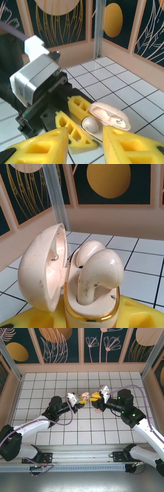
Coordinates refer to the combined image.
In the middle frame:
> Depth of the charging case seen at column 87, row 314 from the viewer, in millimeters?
60 mm
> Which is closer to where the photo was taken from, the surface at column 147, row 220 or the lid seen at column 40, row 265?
the lid seen at column 40, row 265
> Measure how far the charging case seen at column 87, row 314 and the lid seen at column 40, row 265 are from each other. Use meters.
0.023 m
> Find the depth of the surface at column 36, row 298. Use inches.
2.4 in
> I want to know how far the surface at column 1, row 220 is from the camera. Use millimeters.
591 mm
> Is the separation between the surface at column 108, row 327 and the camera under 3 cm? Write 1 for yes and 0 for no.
0
